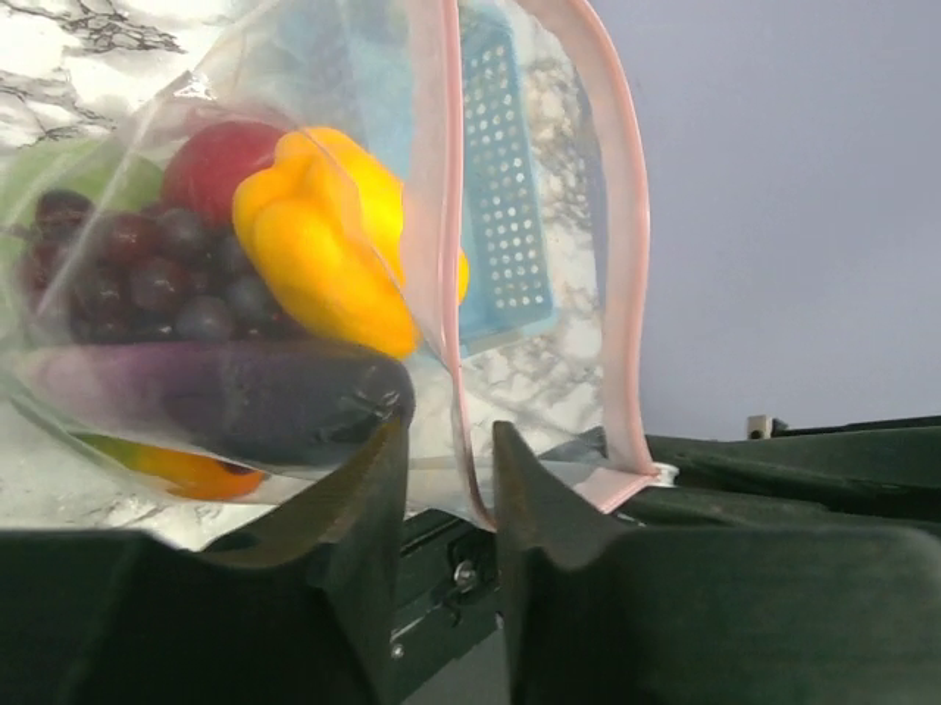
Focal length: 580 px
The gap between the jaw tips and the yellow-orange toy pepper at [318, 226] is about 9.4 centimetres.
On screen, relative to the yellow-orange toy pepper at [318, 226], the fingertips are lower.
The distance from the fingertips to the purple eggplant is 5.3 centimetres.
